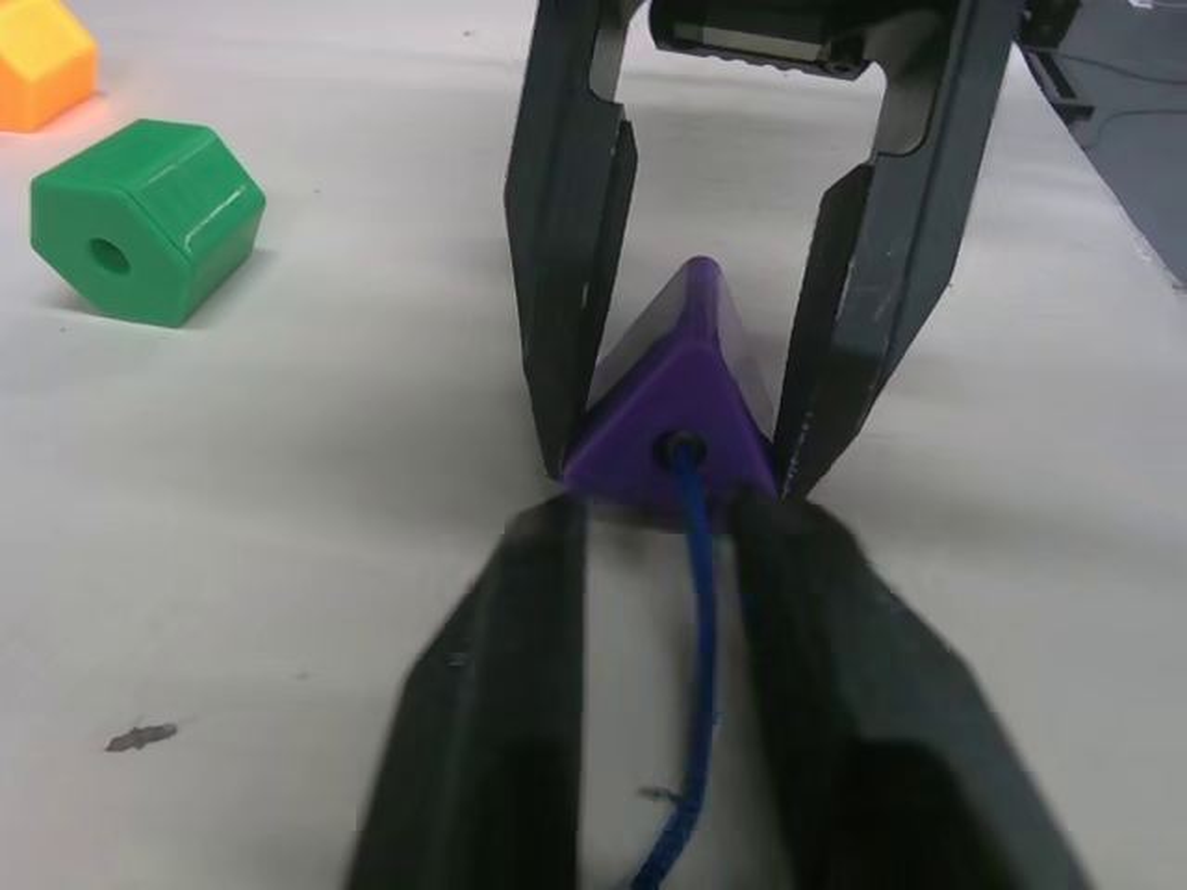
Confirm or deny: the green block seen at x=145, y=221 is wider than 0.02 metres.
Yep

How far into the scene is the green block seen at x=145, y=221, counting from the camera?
About 126 millimetres

